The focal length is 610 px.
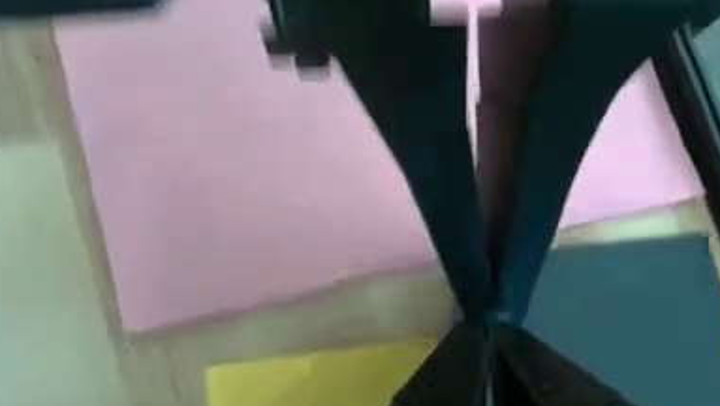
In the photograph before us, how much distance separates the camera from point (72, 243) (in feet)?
0.65

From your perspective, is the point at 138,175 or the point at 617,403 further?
the point at 138,175

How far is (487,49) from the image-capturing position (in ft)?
0.45

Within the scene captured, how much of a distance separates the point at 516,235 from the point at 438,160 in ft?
0.07

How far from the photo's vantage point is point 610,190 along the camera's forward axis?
0.30 m

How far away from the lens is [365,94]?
0.10 m

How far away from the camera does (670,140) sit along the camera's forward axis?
338mm

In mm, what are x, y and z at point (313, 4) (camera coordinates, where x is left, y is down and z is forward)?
(6, -28, 92)

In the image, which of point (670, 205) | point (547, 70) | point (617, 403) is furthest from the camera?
point (670, 205)

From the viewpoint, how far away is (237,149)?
22.9cm

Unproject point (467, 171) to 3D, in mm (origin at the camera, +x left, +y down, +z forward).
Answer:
(-20, -6, 110)

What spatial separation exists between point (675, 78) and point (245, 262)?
0.903 feet

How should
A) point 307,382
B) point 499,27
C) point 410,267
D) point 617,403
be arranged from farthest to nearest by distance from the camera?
point 410,267 → point 307,382 → point 499,27 → point 617,403

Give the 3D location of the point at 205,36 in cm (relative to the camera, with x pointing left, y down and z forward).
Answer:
(5.6, -6.1, 23.9)

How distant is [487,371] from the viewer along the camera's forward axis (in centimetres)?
8.4

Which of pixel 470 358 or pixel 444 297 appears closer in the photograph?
pixel 470 358

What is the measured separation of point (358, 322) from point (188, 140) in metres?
0.09

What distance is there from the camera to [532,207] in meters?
0.11

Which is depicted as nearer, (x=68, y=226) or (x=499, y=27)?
(x=499, y=27)

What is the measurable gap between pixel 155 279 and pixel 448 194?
0.12 meters

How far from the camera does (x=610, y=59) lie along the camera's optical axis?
97mm

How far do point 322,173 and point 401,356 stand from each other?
2.97 inches

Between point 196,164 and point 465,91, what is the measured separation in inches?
5.59
